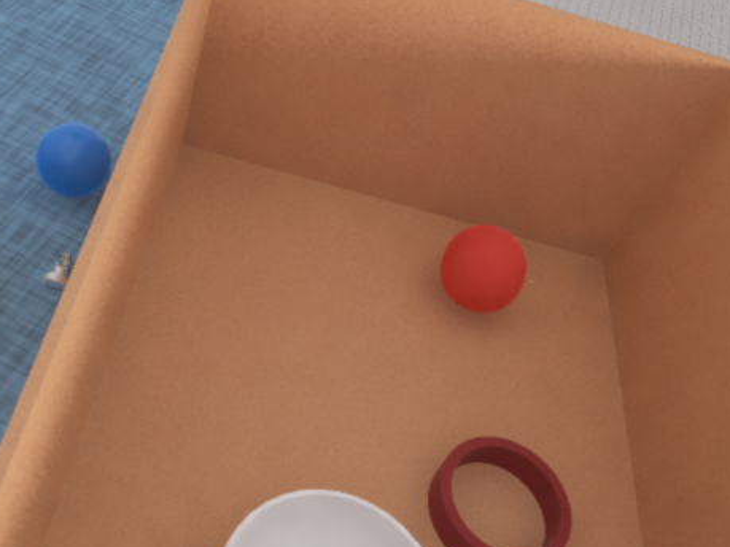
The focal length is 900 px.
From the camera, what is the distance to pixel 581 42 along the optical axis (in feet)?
2.182

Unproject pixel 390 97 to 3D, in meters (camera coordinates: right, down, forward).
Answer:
(0.020, -0.140, 0.713)

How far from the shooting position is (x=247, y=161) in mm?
774

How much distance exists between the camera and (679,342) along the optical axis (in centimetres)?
67.0

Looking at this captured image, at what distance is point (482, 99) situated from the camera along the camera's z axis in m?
0.709

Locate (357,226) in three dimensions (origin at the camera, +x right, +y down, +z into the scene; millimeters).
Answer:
(-7, -40, 765)

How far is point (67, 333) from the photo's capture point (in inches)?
14.86

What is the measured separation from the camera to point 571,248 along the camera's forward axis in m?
0.823

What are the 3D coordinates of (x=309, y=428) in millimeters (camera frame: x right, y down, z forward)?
(-39, 106, 626)

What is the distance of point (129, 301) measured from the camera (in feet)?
2.118

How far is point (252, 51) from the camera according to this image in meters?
0.690

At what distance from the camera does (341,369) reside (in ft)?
2.183
